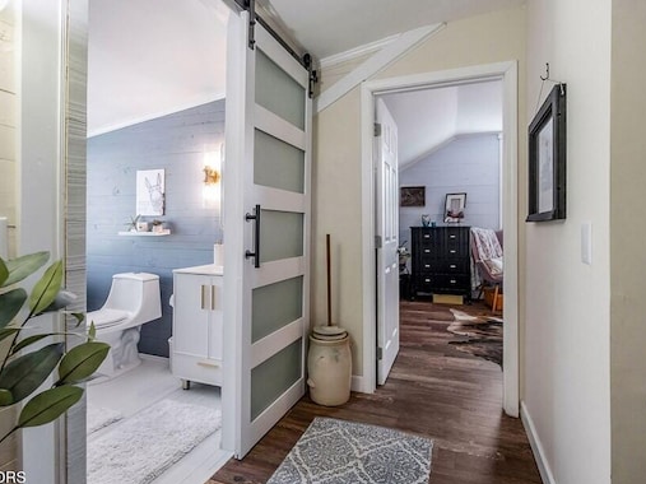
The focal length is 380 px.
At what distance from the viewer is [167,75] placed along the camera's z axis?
2656 mm

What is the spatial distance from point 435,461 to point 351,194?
5.24 feet

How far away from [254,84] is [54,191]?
46.7 inches

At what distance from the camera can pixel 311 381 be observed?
2.45m

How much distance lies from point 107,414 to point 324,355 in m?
1.34

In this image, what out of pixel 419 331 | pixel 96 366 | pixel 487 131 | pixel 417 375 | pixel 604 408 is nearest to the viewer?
pixel 96 366

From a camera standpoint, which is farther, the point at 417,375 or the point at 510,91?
the point at 417,375

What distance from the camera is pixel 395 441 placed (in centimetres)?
204

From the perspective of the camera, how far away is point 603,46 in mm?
1022

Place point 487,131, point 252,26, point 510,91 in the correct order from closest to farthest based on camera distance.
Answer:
1. point 252,26
2. point 510,91
3. point 487,131

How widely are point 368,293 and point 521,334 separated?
93 cm

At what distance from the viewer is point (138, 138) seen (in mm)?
3338

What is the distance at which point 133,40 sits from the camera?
2196 mm

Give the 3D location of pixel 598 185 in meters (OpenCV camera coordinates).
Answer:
(0.76, -0.16, 1.07)

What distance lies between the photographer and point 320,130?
2670 mm

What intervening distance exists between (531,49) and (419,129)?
2.81m

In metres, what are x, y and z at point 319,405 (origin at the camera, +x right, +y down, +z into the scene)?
(-0.03, 1.03, 2.43)

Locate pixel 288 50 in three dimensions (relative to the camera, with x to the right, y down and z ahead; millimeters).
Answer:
(-210, -1159, 2258)

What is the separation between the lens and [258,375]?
2056 mm

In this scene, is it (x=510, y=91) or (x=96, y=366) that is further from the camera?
(x=510, y=91)

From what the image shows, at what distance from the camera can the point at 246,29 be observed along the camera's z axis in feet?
5.97

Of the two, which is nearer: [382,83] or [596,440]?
[596,440]

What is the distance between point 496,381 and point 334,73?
2.51 meters
